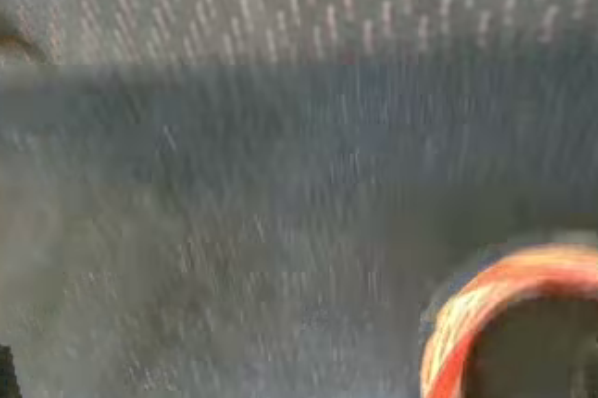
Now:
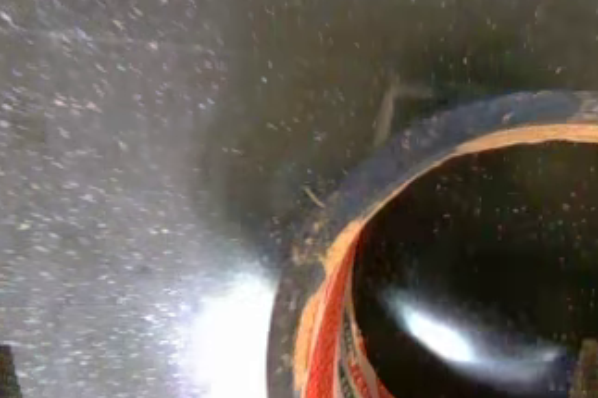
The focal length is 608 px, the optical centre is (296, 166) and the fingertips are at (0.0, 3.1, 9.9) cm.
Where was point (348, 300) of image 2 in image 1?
[459, 395]
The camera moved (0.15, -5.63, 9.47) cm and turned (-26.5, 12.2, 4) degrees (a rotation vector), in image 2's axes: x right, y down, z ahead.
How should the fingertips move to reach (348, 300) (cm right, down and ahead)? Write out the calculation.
In image 1: (459, 395)
Lens distortion: small
Without the rotation = (459, 395) rotated by (26.5, -12.2, -4) degrees = (323, 94)
Disparity in y = 94 - 300 = -206 px
Pixels from centre = 94 - 166 = -72 px
Depth = (focal length × move down - pixels from centre × move ahead) / disparity = (608 × (-5.63) - (-72) × 9.47) / (-206) = (-3423.04 - (-681.84)) / (-206) = -2741.2 / (-206) = 13.3 cm
Right of the camera = (x - centre x) × depth / focal length = (348 - 296) × 13.3 / 608 = 1.1 cm
Down from the camera = (y - centre y) × depth / focal length = (300 - 166) × 13.3 / 608 = 2.9 cm
From the fingertips = (right, down, depth) - fingertips = (1.1, 2.9, 13.3) - (0.0, 3.1, 9.9) = (1.1, -0.2, 3.4) cm
Would closing now pinch that exact spot? no
